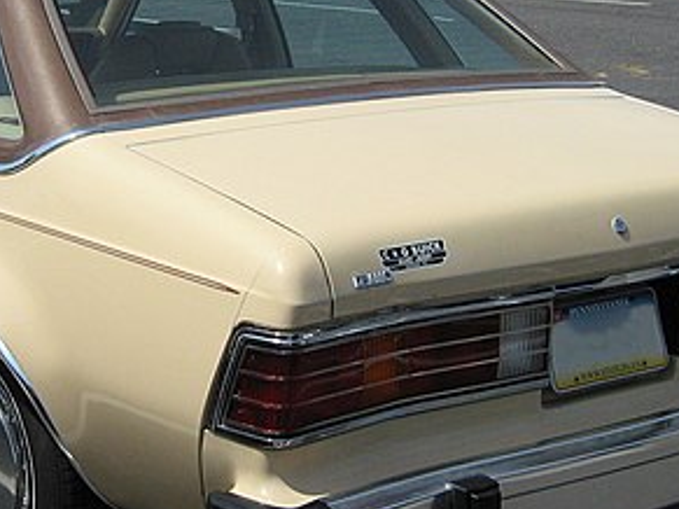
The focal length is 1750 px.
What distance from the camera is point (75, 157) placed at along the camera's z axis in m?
3.75

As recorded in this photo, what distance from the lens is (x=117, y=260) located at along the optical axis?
3.51 metres

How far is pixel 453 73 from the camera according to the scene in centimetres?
458

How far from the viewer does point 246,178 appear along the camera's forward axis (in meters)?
3.57

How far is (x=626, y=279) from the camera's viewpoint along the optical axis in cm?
366

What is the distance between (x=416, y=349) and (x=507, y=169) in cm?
55

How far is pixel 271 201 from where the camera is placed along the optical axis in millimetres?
3441

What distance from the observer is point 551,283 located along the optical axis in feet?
11.6

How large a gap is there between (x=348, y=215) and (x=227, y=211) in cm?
24

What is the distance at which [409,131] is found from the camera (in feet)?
13.1

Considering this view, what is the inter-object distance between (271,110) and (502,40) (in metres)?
1.01

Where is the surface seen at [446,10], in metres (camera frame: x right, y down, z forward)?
(0.30, -0.68, 4.89)

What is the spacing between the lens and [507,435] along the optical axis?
11.6ft

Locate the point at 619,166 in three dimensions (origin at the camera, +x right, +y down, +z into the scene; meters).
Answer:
(0.61, -0.19, 3.85)

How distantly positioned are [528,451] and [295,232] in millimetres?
677

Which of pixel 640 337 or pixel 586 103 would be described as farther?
pixel 586 103

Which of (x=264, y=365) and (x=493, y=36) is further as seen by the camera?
(x=493, y=36)

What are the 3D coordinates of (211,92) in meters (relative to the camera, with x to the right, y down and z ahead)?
(-0.31, -0.39, 4.20)

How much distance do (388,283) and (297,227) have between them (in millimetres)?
202

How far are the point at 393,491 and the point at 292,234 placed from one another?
522 millimetres

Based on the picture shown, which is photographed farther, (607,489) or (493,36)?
(493,36)
